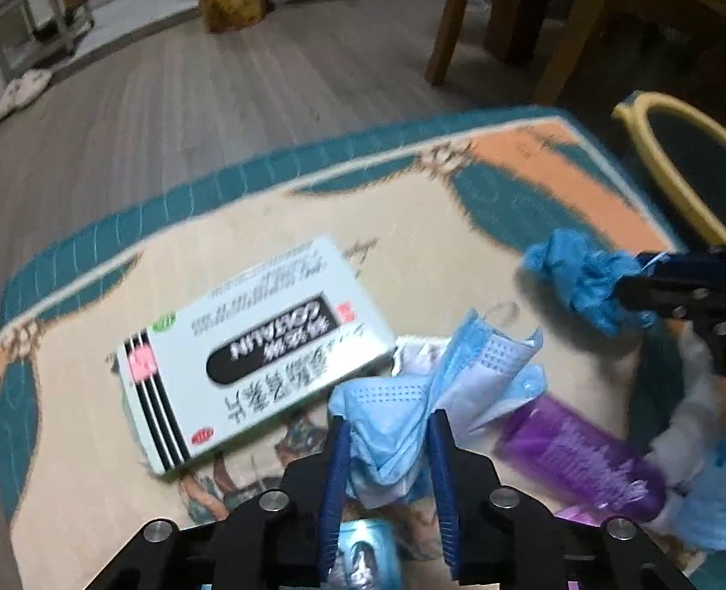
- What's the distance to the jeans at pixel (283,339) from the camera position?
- Jeans not found
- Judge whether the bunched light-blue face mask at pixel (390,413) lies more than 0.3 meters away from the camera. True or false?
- False
